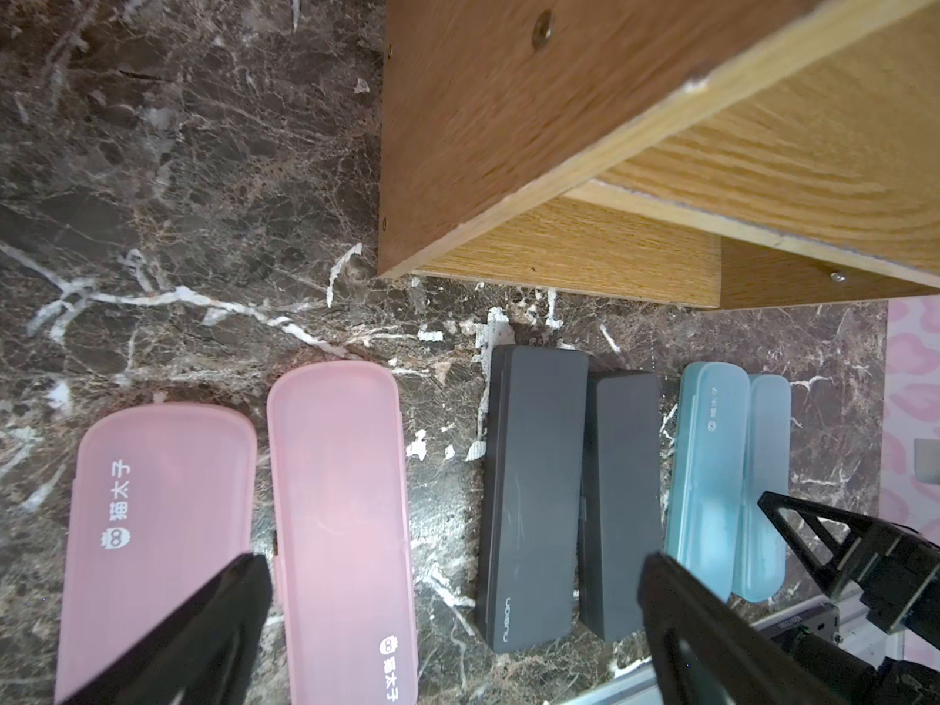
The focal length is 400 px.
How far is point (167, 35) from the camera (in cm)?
20.3
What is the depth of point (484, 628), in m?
0.27
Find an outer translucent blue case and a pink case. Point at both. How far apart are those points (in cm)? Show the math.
Outer translucent blue case: pixel (761, 556), depth ≈ 39.3 cm
Pink case: pixel (342, 561), depth ≈ 22.7 cm
Gap in the image plane ≈ 38.0 cm
Depth gap = 39.3 − 22.7 = 16.6 cm
Total distance = √(gap in the image plane² + depth gap²) = √(38.0² + 16.6²) = 41.5 cm
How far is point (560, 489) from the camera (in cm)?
28.3
